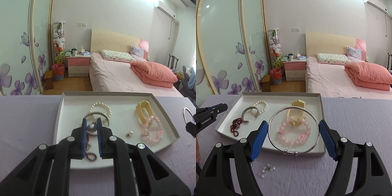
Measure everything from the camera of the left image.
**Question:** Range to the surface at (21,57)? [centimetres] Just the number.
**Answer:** 70.6

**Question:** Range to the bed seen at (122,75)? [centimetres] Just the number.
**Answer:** 119.5

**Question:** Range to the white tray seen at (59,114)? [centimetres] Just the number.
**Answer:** 21.2

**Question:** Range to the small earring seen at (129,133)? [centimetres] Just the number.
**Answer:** 21.3

